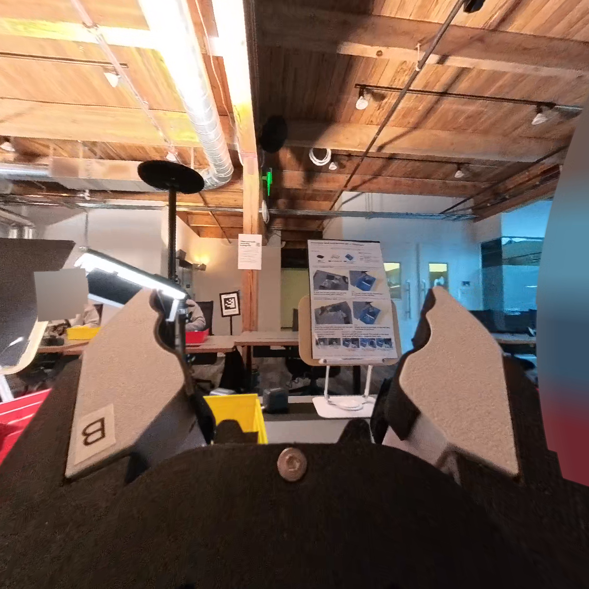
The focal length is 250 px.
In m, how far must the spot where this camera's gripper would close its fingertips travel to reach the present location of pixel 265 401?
0.720

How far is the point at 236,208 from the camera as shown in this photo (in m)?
4.736

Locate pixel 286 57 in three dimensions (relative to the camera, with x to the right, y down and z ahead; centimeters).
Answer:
(-8.2, -230.2, 240.4)

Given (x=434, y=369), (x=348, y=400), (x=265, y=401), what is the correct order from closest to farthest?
1. (x=434, y=369)
2. (x=265, y=401)
3. (x=348, y=400)

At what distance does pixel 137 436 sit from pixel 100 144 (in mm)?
5006

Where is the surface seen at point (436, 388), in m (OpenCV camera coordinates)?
(0.039, 0.026, 0.068)

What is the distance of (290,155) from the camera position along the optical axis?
13.167ft

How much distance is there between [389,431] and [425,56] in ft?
9.328

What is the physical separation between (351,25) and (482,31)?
3.865 feet

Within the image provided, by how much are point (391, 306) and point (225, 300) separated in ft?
8.486

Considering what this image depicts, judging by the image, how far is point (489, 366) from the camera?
0.074m

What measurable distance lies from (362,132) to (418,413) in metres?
3.993

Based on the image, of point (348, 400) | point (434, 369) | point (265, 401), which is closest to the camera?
point (434, 369)

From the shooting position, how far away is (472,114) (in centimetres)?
311.3

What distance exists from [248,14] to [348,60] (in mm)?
1228

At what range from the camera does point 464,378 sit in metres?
0.071

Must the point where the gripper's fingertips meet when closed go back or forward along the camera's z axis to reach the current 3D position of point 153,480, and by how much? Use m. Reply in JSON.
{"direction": "back", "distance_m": 0.096}

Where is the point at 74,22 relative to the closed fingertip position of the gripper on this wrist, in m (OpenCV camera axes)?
(-1.589, -1.957, 1.644)

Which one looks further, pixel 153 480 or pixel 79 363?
pixel 79 363

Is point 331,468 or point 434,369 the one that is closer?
point 331,468

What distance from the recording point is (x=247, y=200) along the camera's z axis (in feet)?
10.058

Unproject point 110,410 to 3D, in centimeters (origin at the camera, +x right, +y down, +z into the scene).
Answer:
(-4.7, 3.0, 6.3)

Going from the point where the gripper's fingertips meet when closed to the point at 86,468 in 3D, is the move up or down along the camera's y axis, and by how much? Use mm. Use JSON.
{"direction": "down", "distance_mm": 47}

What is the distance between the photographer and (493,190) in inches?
189.70

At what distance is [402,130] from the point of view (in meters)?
3.340

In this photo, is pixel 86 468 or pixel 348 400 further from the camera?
pixel 348 400

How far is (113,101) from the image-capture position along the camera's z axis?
2913mm
